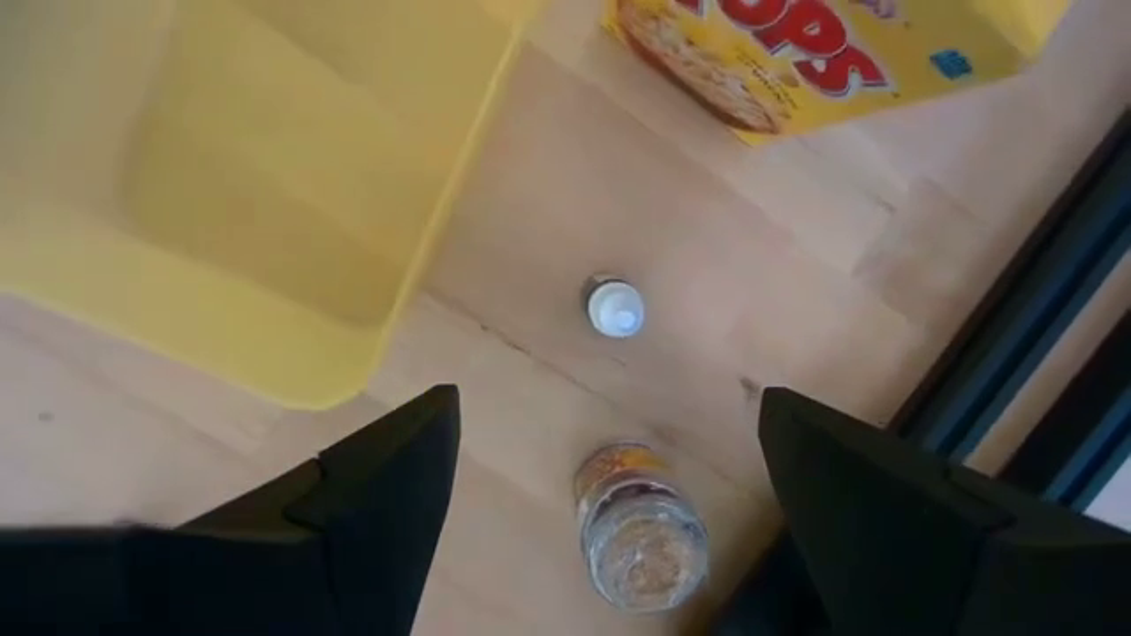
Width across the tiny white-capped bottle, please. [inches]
0.8 inches.

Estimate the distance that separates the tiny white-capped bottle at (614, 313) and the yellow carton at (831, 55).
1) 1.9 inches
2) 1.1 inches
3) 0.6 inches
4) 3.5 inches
4

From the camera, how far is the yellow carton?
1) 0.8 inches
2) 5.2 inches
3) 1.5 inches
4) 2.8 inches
2

